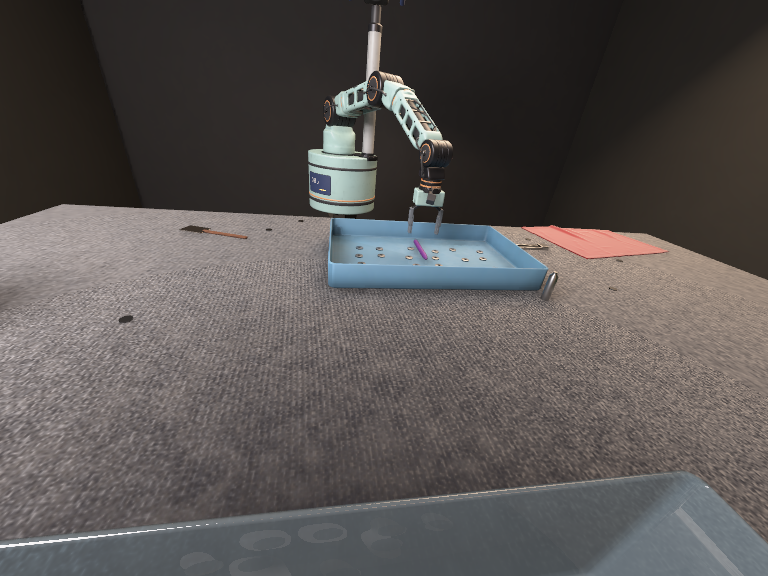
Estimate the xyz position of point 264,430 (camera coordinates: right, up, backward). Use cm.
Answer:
(-16.2, -19.4, -40.6)

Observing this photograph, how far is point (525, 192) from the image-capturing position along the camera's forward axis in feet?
10.744

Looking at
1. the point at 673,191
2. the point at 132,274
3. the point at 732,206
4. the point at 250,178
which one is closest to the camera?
the point at 132,274

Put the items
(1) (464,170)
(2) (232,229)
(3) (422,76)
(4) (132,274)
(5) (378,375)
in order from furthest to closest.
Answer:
1. (1) (464,170)
2. (3) (422,76)
3. (2) (232,229)
4. (4) (132,274)
5. (5) (378,375)

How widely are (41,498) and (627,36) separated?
3.953 metres

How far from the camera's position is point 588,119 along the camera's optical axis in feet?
9.331

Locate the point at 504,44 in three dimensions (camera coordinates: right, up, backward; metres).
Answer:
(1.043, 2.109, -2.584)

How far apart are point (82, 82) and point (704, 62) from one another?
13.940 ft

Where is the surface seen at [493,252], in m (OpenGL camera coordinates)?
(0.391, 0.127, -1.065)

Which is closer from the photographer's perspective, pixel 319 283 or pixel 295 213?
pixel 319 283

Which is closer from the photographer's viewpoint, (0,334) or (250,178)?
(0,334)

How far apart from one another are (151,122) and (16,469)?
3.124m

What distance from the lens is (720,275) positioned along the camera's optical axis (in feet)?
3.595

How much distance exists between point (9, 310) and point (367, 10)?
2917 millimetres

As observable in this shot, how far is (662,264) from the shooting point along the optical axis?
1.143 metres

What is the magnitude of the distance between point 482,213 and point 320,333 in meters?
3.134

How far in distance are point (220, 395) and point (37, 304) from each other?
0.485m

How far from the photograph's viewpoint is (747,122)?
1.741 metres

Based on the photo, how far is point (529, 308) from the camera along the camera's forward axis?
75.8cm

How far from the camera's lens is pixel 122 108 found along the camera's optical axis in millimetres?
2452

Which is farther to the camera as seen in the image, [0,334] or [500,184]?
[500,184]

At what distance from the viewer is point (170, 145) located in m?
2.622

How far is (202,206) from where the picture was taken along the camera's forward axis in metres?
2.904
